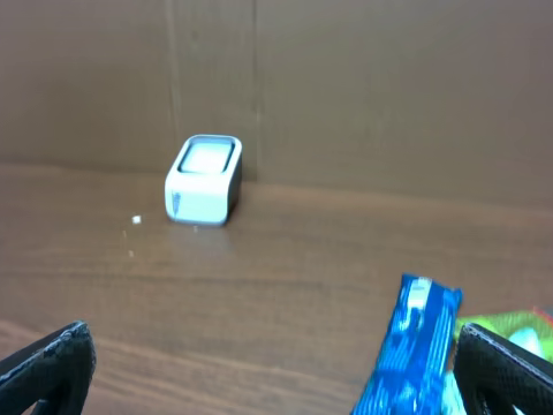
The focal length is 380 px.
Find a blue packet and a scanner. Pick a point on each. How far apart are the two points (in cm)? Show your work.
Blue packet: pixel (413, 334), depth ≈ 30.0 cm
Scanner: pixel (204, 179), depth ≈ 49.7 cm
Difference across the image ≈ 24.6 cm
Depth difference = 49.7 - 30.0 = 19.7 cm
Total distance = √(difference across the image² + depth difference²) = √(24.6² + 19.7²) = 31.5 cm
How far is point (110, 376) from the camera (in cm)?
29.5
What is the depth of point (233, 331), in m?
0.339
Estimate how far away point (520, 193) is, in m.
0.554
